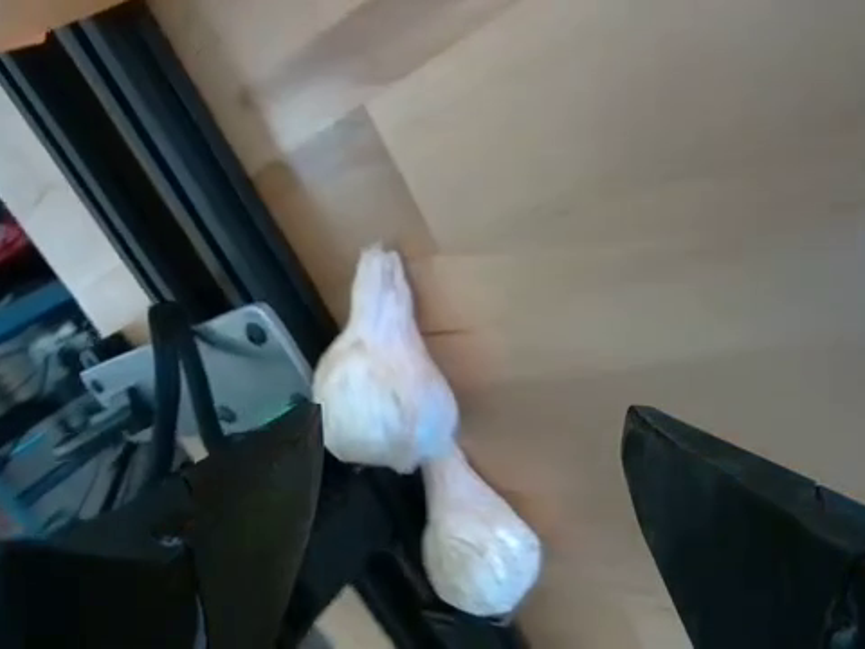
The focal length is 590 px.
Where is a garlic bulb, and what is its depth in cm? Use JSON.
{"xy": [382, 393], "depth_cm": 18.1}
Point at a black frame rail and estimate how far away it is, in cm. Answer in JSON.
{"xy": [98, 83], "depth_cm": 18.9}
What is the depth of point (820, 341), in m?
0.131
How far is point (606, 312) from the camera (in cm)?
15.6
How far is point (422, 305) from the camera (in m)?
0.191
